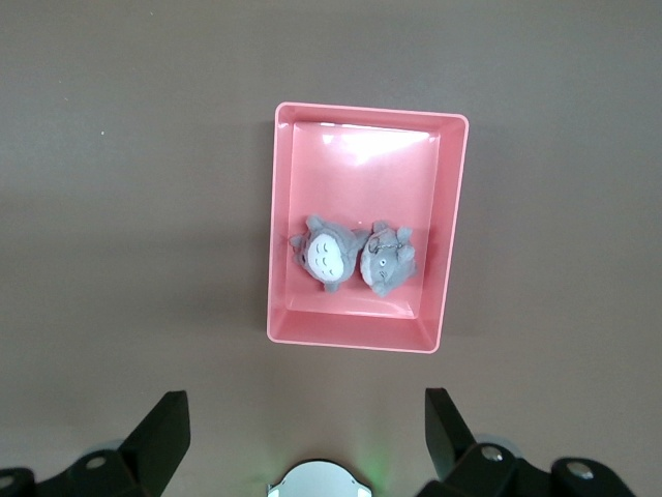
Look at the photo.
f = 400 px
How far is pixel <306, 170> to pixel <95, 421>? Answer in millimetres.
589 mm

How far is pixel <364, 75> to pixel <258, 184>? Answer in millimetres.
225 mm

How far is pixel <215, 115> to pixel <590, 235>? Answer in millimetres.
601 mm

